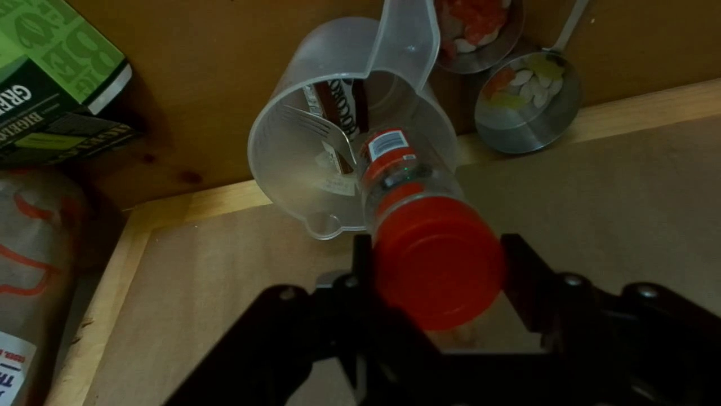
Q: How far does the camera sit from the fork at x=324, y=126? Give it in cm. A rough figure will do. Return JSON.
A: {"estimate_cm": 32}
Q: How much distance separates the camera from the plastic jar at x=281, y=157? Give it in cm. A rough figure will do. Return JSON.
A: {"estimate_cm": 31}
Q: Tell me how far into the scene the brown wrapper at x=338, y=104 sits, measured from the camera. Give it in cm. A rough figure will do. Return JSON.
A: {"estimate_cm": 31}
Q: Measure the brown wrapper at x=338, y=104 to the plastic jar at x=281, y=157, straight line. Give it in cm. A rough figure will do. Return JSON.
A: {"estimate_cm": 6}
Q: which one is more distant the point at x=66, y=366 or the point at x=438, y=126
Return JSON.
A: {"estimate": "point at x=66, y=366"}
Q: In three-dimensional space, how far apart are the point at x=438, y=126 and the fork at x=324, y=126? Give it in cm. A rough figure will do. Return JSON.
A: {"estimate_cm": 9}
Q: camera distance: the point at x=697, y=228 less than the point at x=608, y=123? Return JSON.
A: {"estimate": true}
